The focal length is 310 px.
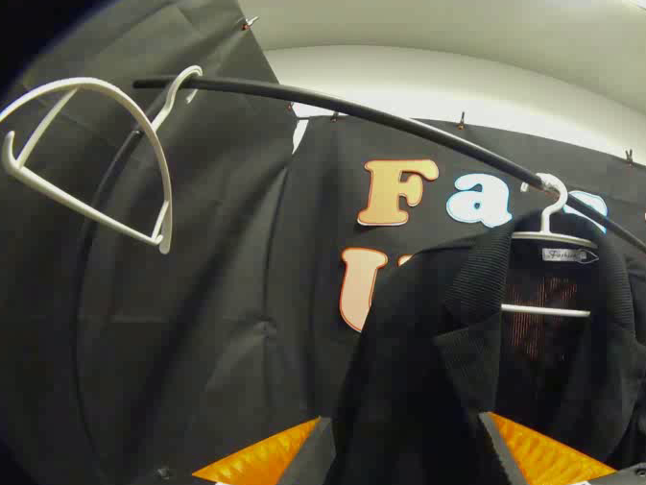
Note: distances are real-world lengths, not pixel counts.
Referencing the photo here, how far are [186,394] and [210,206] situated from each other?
2.058 feet

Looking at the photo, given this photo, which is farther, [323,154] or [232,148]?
[323,154]

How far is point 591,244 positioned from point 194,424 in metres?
1.066

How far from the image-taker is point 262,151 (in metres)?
1.093

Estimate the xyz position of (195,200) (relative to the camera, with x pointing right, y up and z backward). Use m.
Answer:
(-0.363, 0.140, -0.806)

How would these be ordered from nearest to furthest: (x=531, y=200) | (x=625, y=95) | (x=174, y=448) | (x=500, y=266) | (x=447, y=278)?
1. (x=500, y=266)
2. (x=447, y=278)
3. (x=174, y=448)
4. (x=531, y=200)
5. (x=625, y=95)

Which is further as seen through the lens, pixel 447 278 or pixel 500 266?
pixel 447 278

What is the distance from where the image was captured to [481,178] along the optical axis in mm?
937

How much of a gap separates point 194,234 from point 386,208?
63.5cm

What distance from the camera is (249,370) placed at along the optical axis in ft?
3.146

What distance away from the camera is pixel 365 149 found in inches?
46.56

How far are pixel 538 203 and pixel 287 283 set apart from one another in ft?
3.095

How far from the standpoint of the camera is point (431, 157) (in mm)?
1052

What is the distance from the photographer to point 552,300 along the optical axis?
248 mm

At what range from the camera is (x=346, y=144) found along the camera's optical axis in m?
1.224

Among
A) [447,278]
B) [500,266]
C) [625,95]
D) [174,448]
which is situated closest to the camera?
[500,266]

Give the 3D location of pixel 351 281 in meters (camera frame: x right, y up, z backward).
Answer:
(0.096, -0.151, -1.033)

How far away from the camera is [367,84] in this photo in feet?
4.781

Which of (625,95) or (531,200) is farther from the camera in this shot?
(625,95)

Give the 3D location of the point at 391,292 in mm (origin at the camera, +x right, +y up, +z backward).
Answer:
(76, -63, -334)

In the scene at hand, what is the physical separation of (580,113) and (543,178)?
5.456 feet

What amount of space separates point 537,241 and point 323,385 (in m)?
0.966

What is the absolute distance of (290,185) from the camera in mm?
1239
